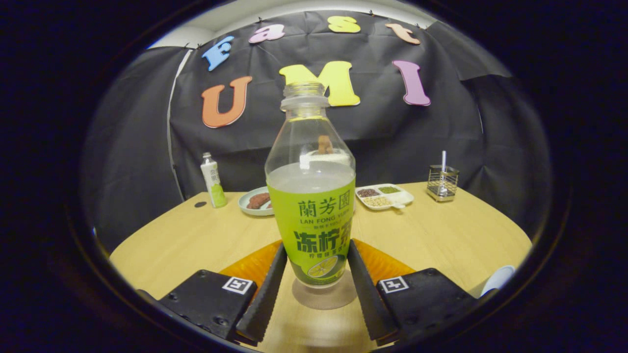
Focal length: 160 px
- the uncapped juice bottle located at <311, 196> observed depth: 8.2 cm
- farther one between the wooden table located at <441, 235> and the orange coaster located at <250, 267>: the wooden table
- farther one between pixel <326, 265> and pixel <434, 218>: pixel <434, 218>
- the uncapped juice bottle located at <311, 196> distance from the wooden table located at <441, 235>: 31.4 cm
